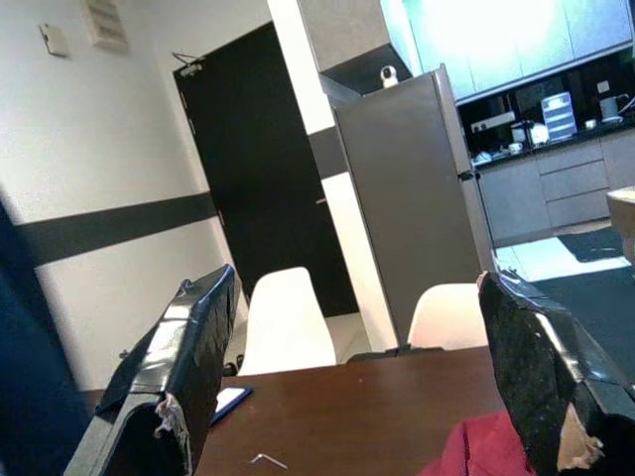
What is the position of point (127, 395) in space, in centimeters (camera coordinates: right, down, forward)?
(-3.0, 2.6, 6.4)

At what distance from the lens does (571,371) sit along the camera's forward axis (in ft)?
0.220

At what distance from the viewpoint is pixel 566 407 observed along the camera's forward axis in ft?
0.228

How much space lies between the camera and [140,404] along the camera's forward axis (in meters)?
0.063

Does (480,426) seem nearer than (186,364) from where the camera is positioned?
No

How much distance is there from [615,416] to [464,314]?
73.9 cm

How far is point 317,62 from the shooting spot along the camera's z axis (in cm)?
165.6

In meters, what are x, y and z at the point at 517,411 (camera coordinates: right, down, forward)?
(0.043, 0.039, 0.086)

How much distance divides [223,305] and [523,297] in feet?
0.214

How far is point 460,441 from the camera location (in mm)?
365

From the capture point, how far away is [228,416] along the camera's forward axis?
648 millimetres

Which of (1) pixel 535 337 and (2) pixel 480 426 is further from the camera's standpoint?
(2) pixel 480 426

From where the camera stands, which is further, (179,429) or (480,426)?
(480,426)

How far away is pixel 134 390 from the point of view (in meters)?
0.064

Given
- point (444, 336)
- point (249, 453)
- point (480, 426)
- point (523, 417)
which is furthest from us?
point (444, 336)

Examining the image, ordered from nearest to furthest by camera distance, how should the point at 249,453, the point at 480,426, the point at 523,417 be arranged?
1. the point at 523,417
2. the point at 480,426
3. the point at 249,453

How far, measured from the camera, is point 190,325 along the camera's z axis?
0.075m

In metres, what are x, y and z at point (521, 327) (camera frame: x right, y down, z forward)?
(0.041, 0.019, 0.081)

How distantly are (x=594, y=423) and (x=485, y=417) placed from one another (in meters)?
0.380

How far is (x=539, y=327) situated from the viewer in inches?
2.99

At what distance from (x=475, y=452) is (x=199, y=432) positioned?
1.144 feet
